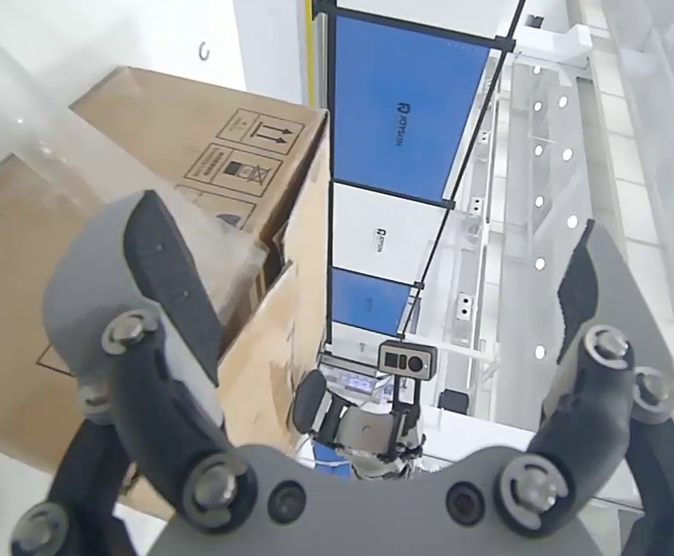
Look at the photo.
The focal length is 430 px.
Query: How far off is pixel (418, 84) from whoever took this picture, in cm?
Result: 261 cm
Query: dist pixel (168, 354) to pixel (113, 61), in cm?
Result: 31 cm
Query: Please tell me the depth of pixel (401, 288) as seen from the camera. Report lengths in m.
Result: 4.69 m
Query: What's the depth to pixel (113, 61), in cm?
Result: 30 cm
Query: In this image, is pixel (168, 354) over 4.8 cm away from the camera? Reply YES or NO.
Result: YES
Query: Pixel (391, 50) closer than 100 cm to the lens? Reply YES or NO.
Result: NO
